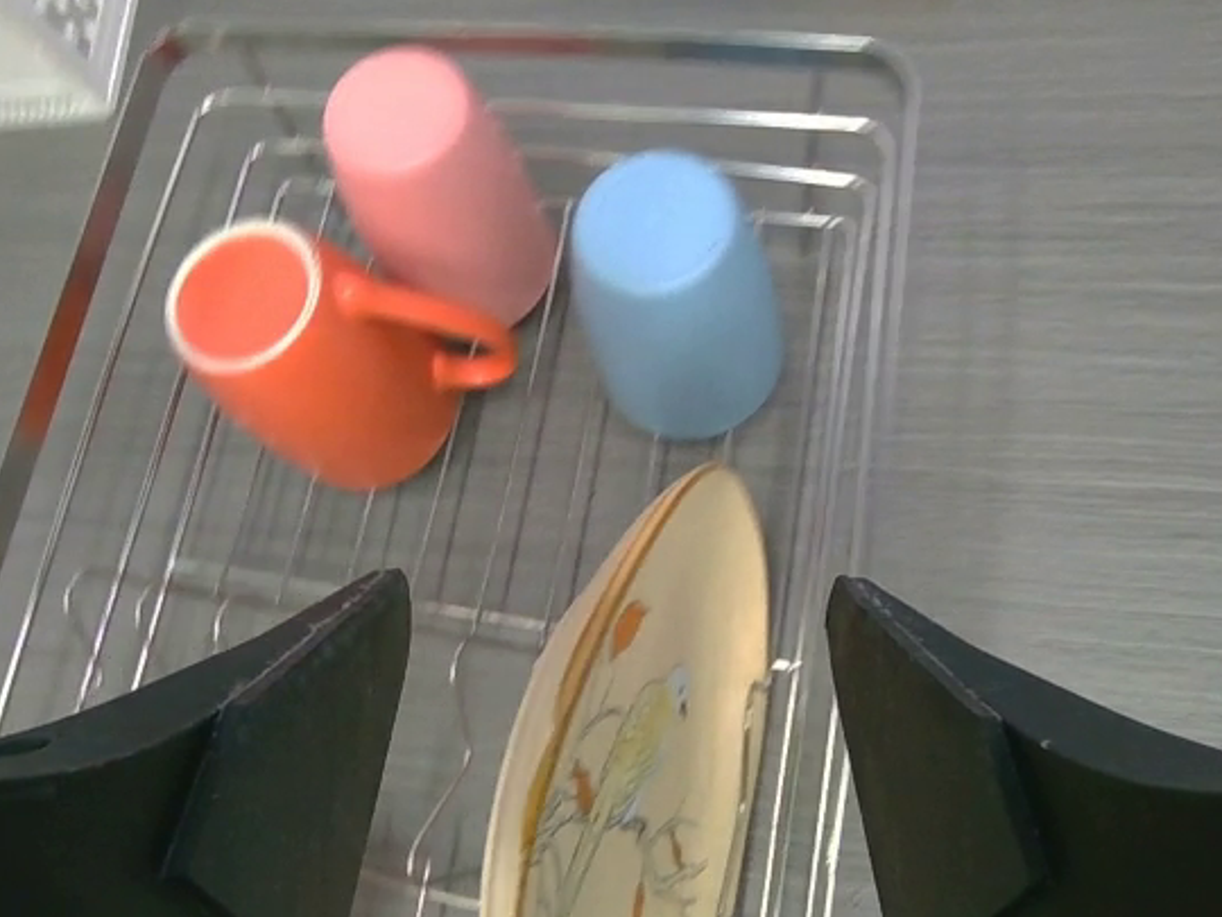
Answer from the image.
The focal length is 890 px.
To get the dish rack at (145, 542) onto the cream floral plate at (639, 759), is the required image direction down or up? Down
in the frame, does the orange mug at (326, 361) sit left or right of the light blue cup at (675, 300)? Left
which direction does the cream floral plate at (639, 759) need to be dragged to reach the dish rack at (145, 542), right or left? Left
